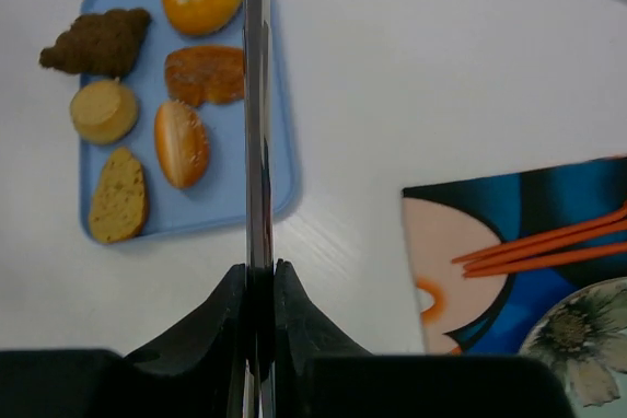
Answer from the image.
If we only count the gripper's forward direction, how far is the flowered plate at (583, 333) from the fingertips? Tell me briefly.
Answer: About 4.9 cm.
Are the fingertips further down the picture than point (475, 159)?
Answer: Yes.
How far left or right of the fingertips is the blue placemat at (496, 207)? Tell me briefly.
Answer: Close to 17.9 cm right.
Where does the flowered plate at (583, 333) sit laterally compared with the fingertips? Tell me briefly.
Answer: Roughly 22.2 cm right.
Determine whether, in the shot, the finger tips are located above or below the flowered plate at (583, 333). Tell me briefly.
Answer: The finger tips appear above the flowered plate at (583, 333) in the shot.
